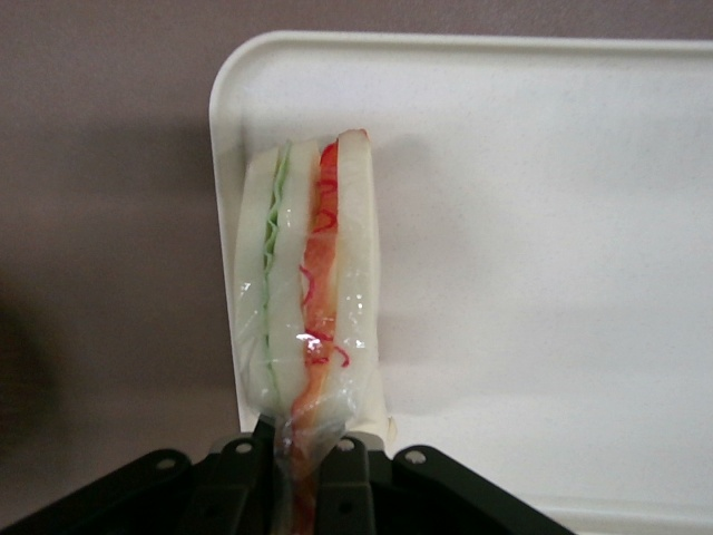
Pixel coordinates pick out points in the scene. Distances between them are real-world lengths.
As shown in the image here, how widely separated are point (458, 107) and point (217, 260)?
5.43 inches

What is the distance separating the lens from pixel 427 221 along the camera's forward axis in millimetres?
207

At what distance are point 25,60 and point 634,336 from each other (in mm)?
319

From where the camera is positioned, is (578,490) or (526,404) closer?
(526,404)

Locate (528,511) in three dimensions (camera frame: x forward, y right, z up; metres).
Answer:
(0.092, 0.036, -0.051)

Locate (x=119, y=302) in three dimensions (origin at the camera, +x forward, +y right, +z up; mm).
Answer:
(235, -131, -16)

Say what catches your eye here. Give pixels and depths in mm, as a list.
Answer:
- cream tray (535,224): 204 mm
- sandwich (308,290): 130 mm

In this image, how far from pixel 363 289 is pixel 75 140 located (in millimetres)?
168

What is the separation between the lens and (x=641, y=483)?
0.845 feet

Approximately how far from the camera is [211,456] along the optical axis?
116mm

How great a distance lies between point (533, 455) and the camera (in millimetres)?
254

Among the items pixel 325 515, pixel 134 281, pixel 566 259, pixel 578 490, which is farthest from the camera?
pixel 578 490

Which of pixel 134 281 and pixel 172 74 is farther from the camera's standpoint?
pixel 134 281

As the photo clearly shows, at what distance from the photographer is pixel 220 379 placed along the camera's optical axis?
0.822 feet

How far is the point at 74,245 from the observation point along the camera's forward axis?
0.224 meters

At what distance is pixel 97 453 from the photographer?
27.8cm

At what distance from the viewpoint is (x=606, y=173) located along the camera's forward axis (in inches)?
7.64

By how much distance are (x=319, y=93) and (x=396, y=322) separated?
0.118 m
